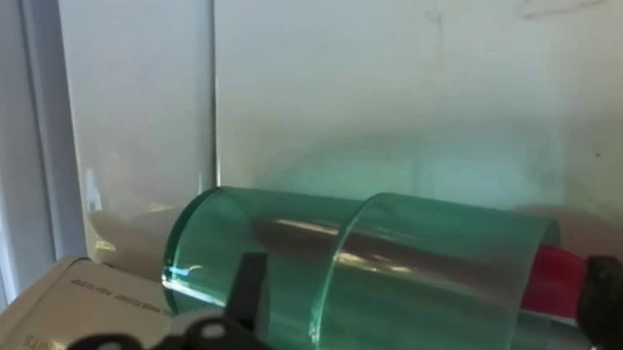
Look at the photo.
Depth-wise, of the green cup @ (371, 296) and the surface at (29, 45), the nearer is the green cup @ (371, 296).
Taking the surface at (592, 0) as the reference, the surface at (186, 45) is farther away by 3.0 inches.
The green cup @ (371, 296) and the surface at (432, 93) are 3.5 inches apart.
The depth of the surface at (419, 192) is 9.7 inches.
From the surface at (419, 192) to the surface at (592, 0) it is 3.7 inches.
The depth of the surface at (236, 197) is 9.7 inches.
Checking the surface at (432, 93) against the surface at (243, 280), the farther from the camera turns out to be the surface at (432, 93).
